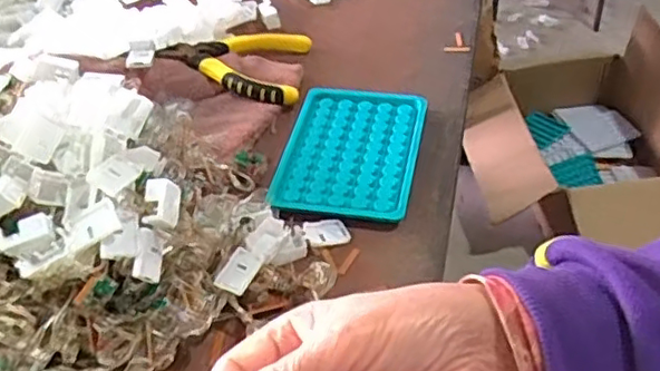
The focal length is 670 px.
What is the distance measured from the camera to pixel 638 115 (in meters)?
1.383

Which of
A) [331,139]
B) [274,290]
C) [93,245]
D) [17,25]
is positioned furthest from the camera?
[17,25]

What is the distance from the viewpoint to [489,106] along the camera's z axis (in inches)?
55.04

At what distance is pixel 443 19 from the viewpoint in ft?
2.070

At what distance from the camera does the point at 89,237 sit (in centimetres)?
35.8

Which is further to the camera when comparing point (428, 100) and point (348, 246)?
point (428, 100)

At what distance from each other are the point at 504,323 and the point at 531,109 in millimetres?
1314

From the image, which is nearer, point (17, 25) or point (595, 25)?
point (17, 25)

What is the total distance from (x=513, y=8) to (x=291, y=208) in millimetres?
1716

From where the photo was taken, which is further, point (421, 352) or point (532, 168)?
point (532, 168)

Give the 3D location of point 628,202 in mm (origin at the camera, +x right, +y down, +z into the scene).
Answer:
(550, 31, 1222)

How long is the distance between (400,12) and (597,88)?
0.988m

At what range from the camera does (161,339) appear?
0.375m

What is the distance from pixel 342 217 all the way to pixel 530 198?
883 mm

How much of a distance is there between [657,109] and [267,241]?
1071 millimetres

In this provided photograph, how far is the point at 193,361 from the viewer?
1.282ft

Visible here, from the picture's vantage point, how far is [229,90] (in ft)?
1.807

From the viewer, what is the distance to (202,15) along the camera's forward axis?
60.8 centimetres

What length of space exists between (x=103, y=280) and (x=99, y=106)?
0.107 m

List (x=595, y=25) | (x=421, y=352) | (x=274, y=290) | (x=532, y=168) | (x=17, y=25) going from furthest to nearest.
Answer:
(x=595, y=25), (x=532, y=168), (x=17, y=25), (x=274, y=290), (x=421, y=352)

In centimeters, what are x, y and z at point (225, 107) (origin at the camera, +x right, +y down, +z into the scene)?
(-8.2, -6.2, 53.8)

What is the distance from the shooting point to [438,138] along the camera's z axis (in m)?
0.509

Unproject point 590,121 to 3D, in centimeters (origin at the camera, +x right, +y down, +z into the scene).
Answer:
(58.1, -14.2, 147.7)
